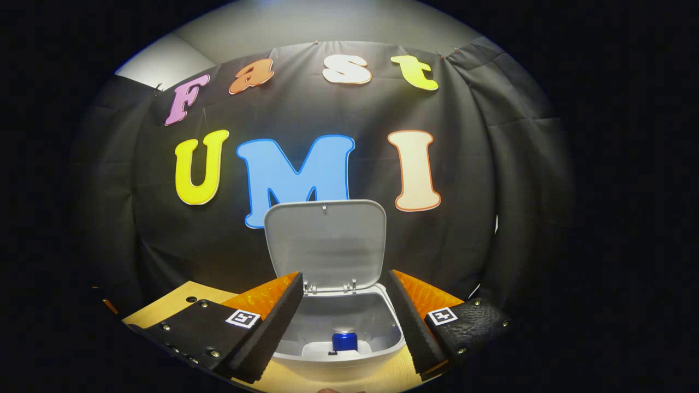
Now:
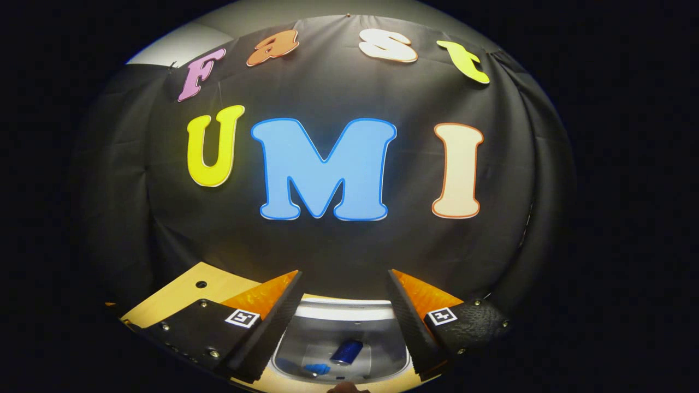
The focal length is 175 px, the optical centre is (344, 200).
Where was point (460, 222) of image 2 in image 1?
[424, 214]
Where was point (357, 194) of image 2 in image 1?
[328, 198]
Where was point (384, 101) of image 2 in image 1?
[343, 120]
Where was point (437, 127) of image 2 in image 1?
[390, 136]
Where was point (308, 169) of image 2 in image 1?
[284, 180]
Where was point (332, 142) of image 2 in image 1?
[303, 156]
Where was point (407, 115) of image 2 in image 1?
[364, 128]
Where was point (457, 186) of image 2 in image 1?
[415, 183]
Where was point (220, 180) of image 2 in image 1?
[207, 198]
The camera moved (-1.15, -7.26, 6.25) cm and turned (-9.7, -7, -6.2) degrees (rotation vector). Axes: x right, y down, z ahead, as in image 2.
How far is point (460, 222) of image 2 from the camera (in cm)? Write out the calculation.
In image 1: (424, 214)
Lens distortion: too large to triangulate
Depth ≈ 41.7 cm
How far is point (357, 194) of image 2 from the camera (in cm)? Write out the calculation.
In image 1: (328, 198)
Lens distortion: small
Corrected for the turn = (328, 198) rotated by (9.7, 7, 6.2) degrees = (351, 168)
Parallax in y = 168 - 194 = -26 px
Pixels from centre = 168 - 200 = -32 px
Depth = (focal length * move down - pixels from centre * move ahead) / parallax = (175 * (-7.26) - (-32) * 6.25) / (-26) = (-1270.5 - (-200)) / (-26) = -1070.5 / (-26) = 41.2 cm
